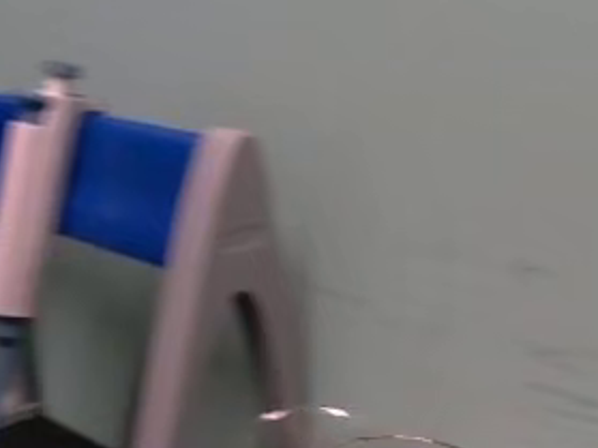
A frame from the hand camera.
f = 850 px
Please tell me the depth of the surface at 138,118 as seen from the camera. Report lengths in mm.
580 millimetres or so.

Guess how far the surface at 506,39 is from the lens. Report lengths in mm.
Its depth is about 409 millimetres.

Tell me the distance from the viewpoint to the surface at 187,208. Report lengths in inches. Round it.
16 inches or so.

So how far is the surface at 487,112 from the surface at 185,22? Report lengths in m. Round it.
About 0.21 metres apart.

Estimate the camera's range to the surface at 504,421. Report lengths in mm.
436 millimetres or so.

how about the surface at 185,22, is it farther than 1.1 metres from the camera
No

